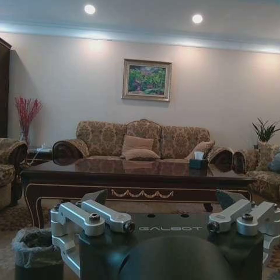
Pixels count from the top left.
From the lens, the table located at (125, 174) is about 5.4 feet away.
The straight-line distance between the table located at (125, 174) and the trash bin located at (37, 255) is 2.5 feet.
The camera is separated from the trash bin located at (37, 255) by 3.3 feet.
The point at (204, 94) and the point at (21, 65) sit about 9.9 feet from each other.
From the viewpoint of this photo, the point at (204, 94) is 12.5 feet away.
Looking through the camera, the point at (132, 144) is about 11.1 feet away.
The depth of the point at (21, 65) is 12.2 feet.
The 3D distance between the point at (115, 109) and the point at (126, 56) comes to 2.9 feet.
